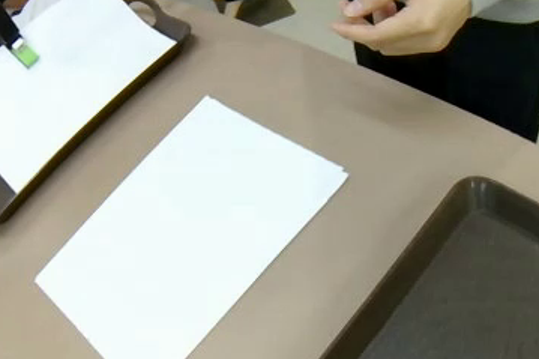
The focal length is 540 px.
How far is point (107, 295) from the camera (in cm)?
52.1
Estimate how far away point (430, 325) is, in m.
0.452
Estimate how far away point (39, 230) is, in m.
0.577
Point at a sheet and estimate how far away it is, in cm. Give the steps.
Position in the image: (195, 235)
Opposite edges: (88, 342), (277, 133)
Size in the image = sqrt((277 - 88)^2 + (342 - 133)^2) = 282 px
Actual size: about 29.8 cm
Depth = focal length * actual size / size in the image = 540 * 29.8 / 282 = 57.1 cm
